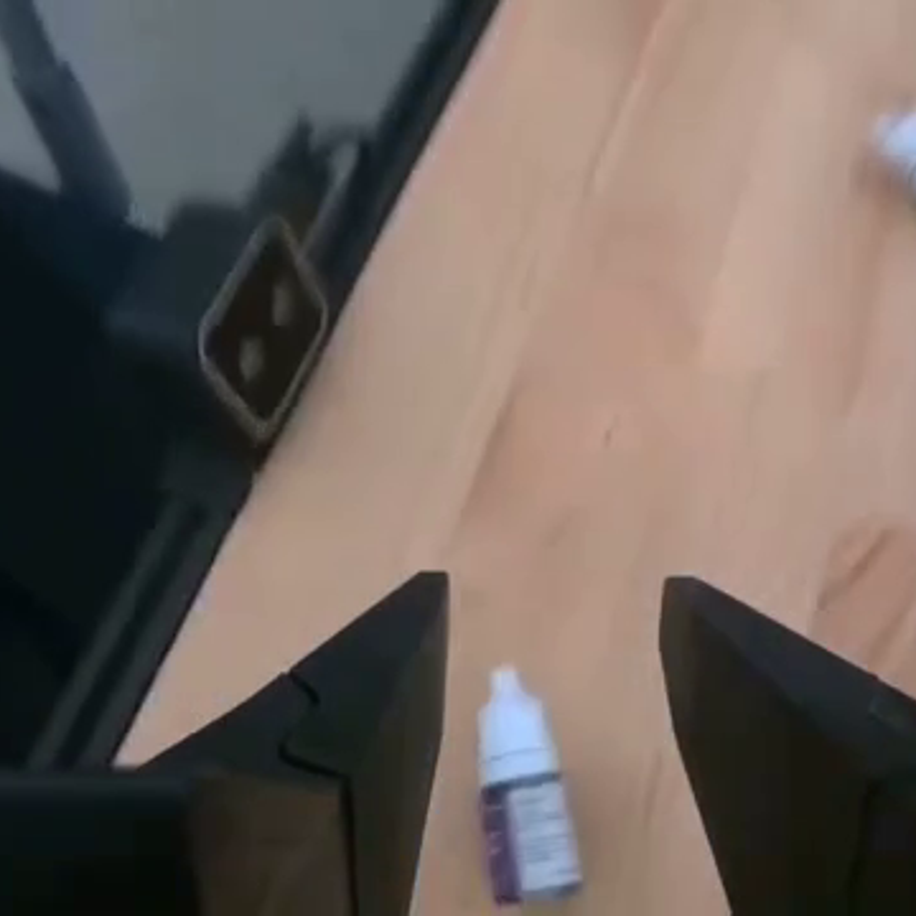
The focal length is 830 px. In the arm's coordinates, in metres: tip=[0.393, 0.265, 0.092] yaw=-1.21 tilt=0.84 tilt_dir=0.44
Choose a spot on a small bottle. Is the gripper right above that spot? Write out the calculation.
Small bottle: pixel (522, 802)
Going straight down, the gripper lands at: (572, 728)
Gap right in the image ≈ -0.011 m
Gap up in the image ≈ -0.017 m
Image right, in the arm's axes = (cos(yaw), sin(yaw)) = (cos(-1.21), sin(-1.21)) = (0.353, -0.936)
Image up, in the arm's axes = (-sin(yaw), cos(yaw)) = (0.936, 0.353)
Move = gap right × image right + gap up × image up = -0.011 × (0.353, -0.936) + (-0.017) × (0.936, 0.353) = (-0.020, 0.004) m
Goal = tip + move = (0.393, 0.265) + (-0.020, 0.004) = (0.373, 0.269) m
Length of the move = √((-0.020)² + 0.004²) = 0.02040 m
Lined up (within 0.02 m)? 0.02040 ≥ 0.02, so no
